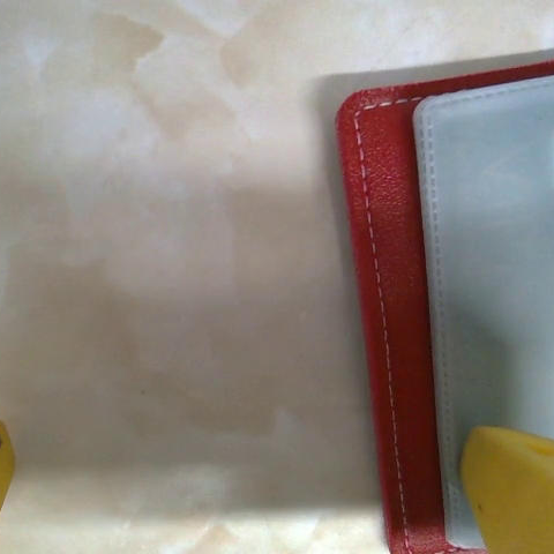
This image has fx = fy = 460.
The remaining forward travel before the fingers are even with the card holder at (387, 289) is 0.013 m.
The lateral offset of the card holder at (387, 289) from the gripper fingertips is 0.030 m to the right.
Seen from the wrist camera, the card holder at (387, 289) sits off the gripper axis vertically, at 0.030 m up.
